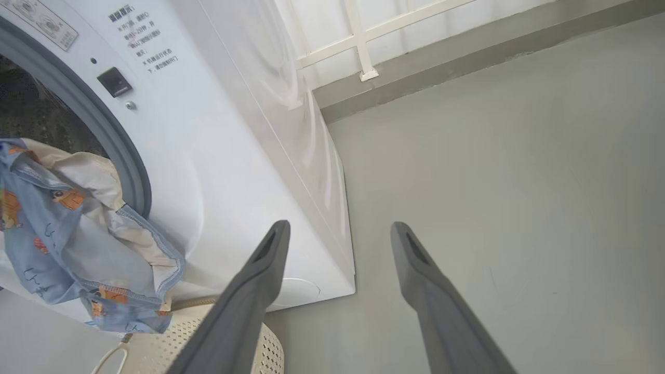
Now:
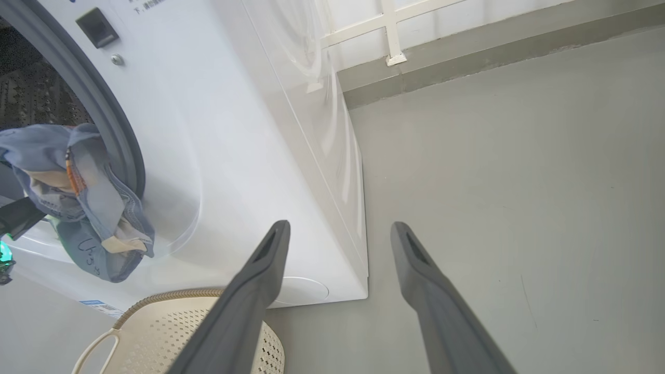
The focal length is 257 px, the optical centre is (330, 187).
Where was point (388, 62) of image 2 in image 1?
[362, 78]
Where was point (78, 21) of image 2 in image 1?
[98, 77]
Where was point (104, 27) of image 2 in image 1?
[120, 81]
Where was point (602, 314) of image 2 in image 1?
[556, 286]
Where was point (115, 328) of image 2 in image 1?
[123, 342]
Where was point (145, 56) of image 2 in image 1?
[154, 101]
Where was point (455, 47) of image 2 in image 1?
[421, 60]
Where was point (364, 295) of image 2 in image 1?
[352, 290]
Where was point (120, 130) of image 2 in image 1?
[131, 160]
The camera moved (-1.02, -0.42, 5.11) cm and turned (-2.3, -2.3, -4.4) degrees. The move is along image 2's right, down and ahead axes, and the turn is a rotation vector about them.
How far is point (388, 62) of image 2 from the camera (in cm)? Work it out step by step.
In image 1: (362, 78)
Lens distortion: small
Corrected for the turn = (362, 78) rotated by (2.3, 2.3, 4.4) degrees = (382, 68)
Disparity in x = 382 − 388 = -6 px, too small to triangulate
Depth by eye ≈ 86.4 cm
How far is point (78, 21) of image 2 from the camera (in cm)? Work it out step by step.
In image 1: (98, 77)
Lens distortion: too large to triangulate
Depth by eye ≈ 16.4 cm
